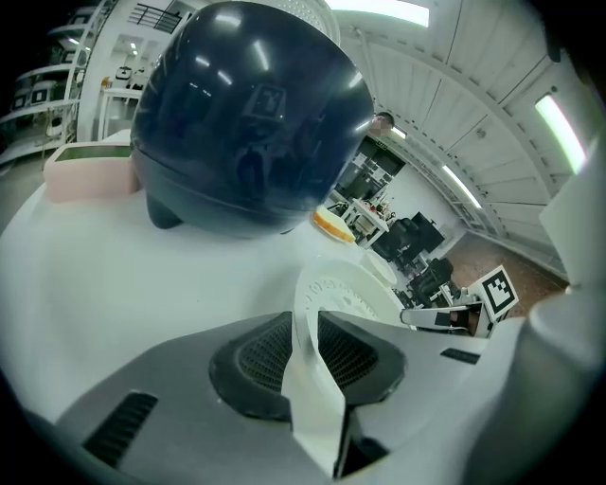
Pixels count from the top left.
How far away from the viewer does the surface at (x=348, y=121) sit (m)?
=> 0.10
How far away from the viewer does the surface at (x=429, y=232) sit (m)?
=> 3.59
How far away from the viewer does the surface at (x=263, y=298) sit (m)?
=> 0.15
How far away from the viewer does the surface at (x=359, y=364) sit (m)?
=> 0.06
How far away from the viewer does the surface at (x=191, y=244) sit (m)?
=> 0.13
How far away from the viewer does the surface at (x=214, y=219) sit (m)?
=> 0.12
